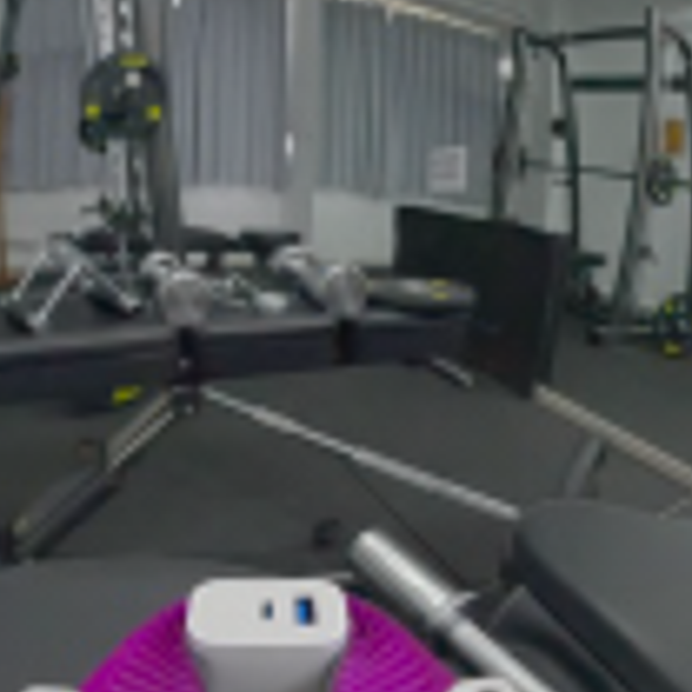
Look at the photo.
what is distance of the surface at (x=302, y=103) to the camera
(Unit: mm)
Close to 4308 millimetres.
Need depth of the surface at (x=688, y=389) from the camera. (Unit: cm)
It's roughly 269.8 centimetres from the lens.
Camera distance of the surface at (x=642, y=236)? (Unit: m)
Roughly 3.323 metres from the viewpoint.
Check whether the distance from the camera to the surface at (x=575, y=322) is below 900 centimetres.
yes
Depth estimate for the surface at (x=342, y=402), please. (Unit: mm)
2182 millimetres.
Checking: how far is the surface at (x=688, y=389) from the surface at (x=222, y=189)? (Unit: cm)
It comes to 357.1 centimetres.
